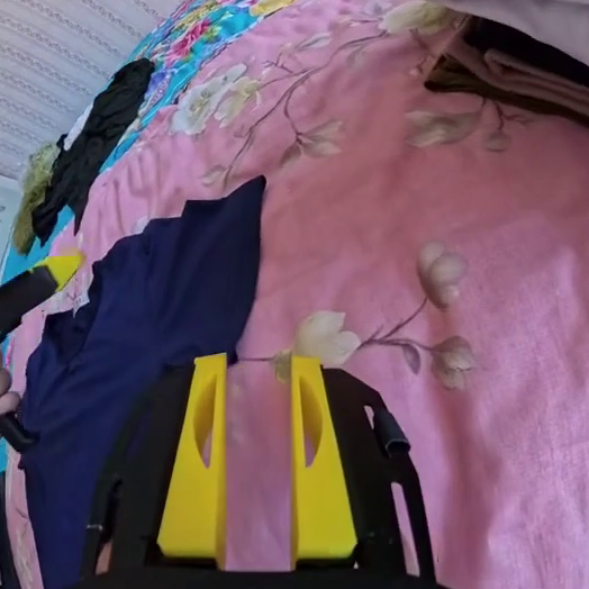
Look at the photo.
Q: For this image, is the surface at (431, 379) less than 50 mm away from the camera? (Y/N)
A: N
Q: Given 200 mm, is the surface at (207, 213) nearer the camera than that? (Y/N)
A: N
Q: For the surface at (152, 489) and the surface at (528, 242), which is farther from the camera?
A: surface at (528, 242)
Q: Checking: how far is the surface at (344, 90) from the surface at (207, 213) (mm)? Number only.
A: 149
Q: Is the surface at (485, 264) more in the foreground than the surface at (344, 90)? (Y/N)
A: Y
